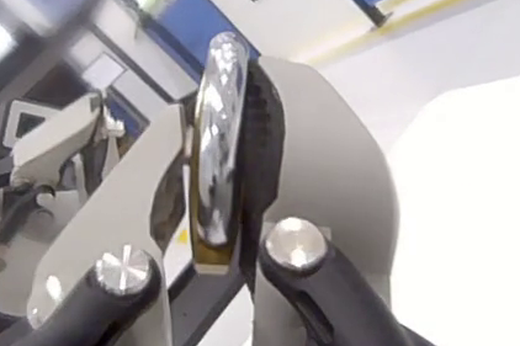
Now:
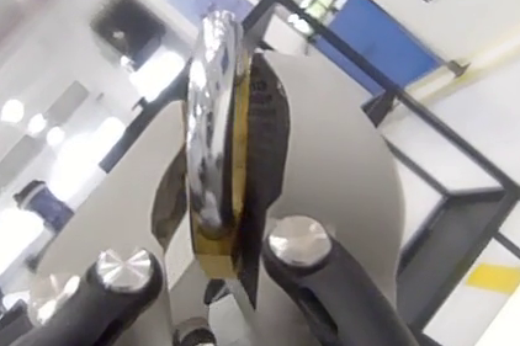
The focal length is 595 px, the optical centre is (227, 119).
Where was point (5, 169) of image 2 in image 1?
out of view
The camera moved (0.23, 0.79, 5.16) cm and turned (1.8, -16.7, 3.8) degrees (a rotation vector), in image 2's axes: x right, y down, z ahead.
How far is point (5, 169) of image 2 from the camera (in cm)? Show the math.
Match in image 1: out of view, so can't triangulate
Depth by eye ≈ 617.2 cm
